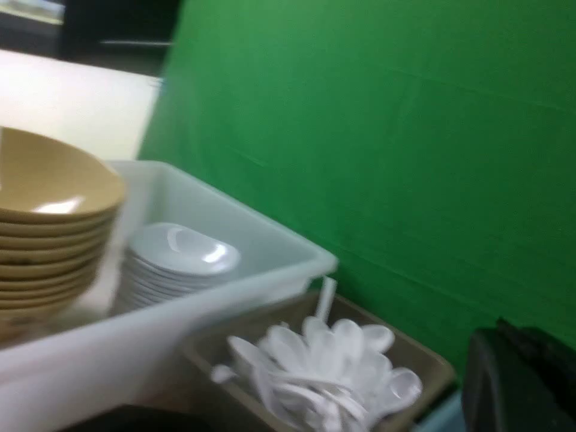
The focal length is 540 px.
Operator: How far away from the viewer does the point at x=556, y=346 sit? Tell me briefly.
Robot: 9.7 cm, roughly.
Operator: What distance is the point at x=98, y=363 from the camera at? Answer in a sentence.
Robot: I'd say 46.0 cm.
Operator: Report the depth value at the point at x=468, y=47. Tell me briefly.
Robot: About 66.9 cm.
